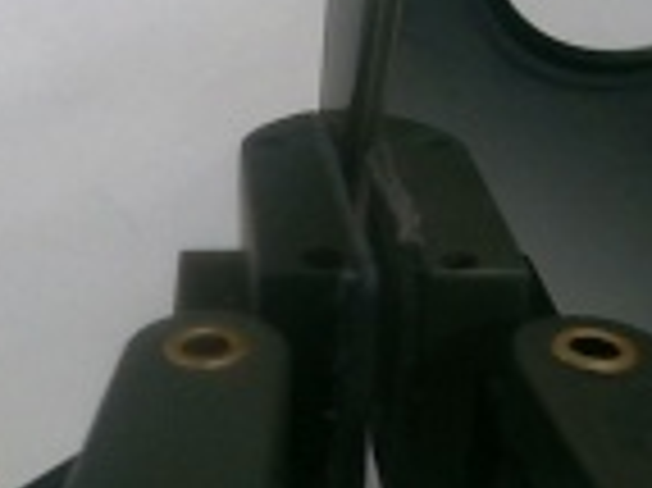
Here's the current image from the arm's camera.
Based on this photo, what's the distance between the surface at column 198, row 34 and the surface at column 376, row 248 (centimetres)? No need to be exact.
They're about 25 centimeters apart.

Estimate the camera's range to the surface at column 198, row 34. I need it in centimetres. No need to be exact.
Around 34 centimeters.

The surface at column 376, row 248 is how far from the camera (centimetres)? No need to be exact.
About 10 centimeters from the camera.

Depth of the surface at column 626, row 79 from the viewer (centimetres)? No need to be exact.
About 13 centimeters.

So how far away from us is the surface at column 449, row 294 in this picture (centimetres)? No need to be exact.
The depth is 9 centimeters.

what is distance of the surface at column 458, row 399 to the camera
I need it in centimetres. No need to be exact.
Looks like 9 centimeters.

